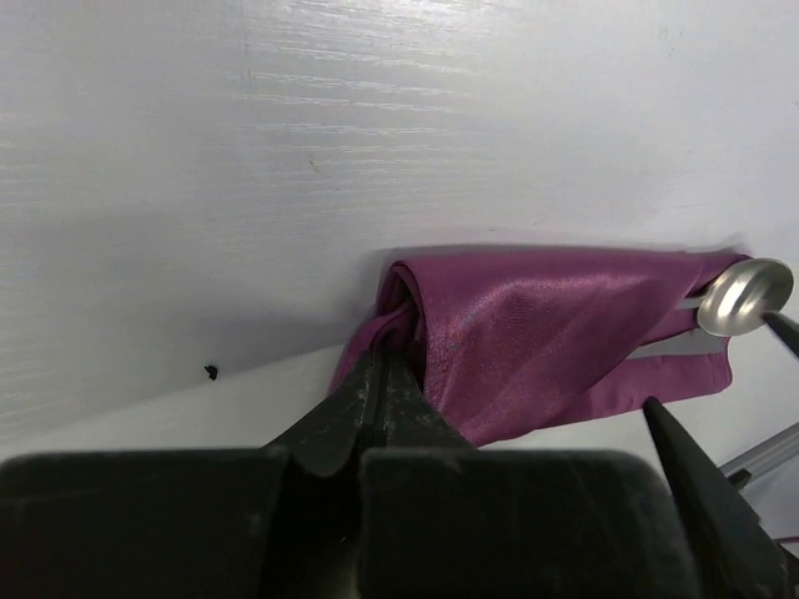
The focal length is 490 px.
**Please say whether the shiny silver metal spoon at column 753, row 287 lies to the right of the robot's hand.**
yep

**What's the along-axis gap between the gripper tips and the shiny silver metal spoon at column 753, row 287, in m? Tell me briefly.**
0.079 meters from the fingertips.

